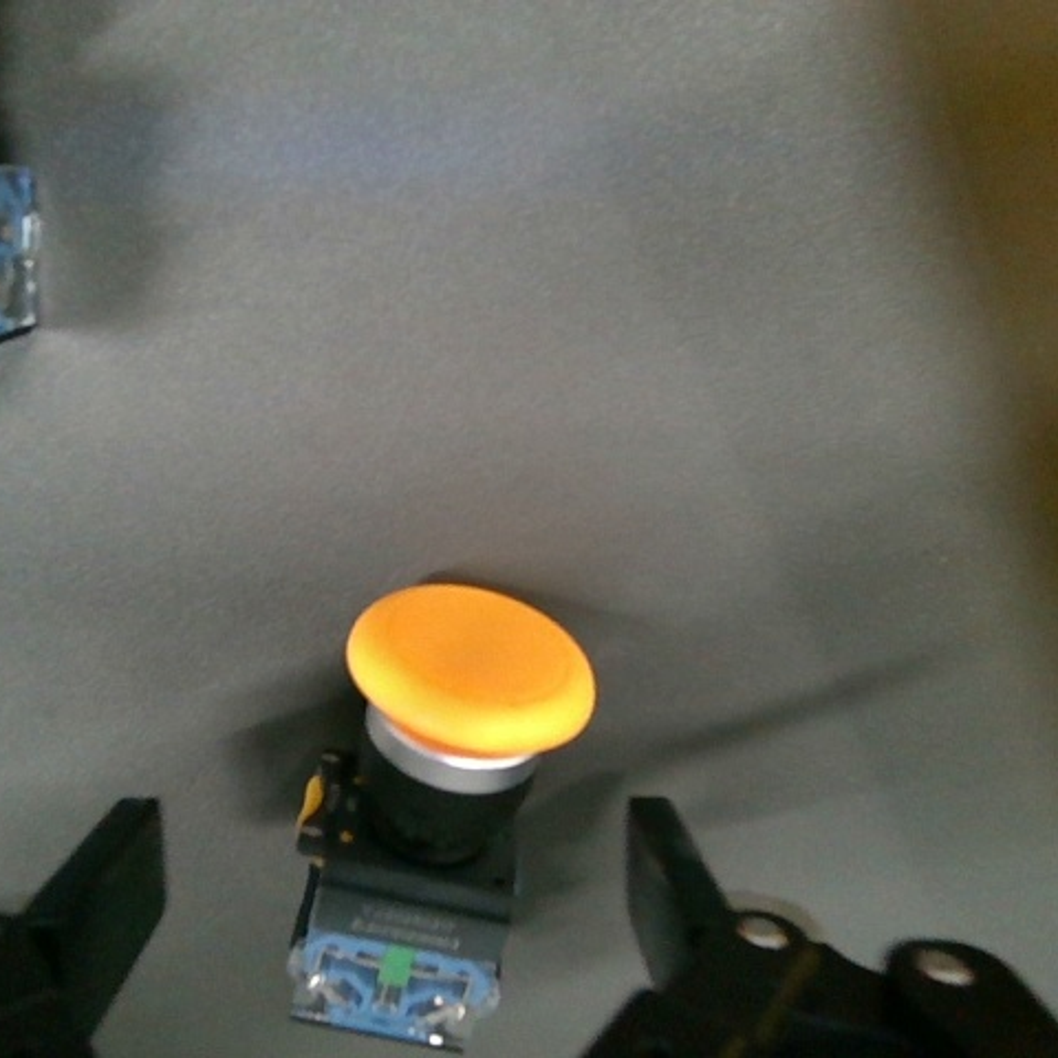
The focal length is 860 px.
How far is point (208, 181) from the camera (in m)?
0.13
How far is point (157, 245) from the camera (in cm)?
13.1
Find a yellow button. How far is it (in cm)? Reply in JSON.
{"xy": [459, 662], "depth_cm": 13.0}
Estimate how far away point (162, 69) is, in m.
0.12
